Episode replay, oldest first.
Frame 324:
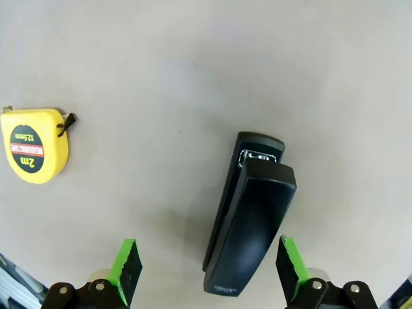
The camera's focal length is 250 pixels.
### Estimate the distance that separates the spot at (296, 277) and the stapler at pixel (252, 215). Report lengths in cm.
4.2 cm.

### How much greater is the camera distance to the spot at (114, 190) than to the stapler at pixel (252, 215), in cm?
5.9 cm.

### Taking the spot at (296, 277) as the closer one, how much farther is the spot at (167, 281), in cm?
11.6 cm.

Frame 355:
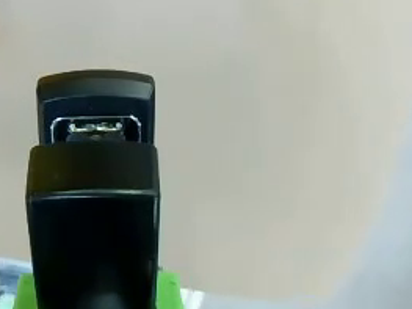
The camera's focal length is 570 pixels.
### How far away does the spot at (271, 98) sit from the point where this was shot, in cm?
47.2 cm.

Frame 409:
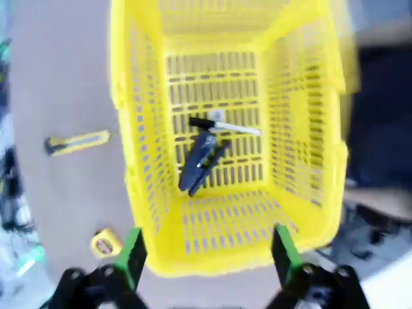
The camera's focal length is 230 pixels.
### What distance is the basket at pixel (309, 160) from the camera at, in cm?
31.6 cm.

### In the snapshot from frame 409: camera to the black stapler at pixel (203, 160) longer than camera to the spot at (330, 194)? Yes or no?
Yes.

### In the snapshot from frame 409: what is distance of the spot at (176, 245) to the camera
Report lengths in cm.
30.4 cm.

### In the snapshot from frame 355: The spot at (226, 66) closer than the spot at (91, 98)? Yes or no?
No.

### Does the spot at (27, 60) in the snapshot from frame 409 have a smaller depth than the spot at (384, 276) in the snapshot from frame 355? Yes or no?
Yes.

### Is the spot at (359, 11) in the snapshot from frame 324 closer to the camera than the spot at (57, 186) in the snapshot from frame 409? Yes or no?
Yes.

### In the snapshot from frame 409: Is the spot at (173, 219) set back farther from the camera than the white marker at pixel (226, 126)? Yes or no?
No.

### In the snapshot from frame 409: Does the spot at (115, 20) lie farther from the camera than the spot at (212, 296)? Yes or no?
No.

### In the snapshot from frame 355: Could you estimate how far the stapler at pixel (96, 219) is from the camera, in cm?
10.4 cm.

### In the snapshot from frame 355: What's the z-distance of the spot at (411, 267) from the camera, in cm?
169.7 cm.

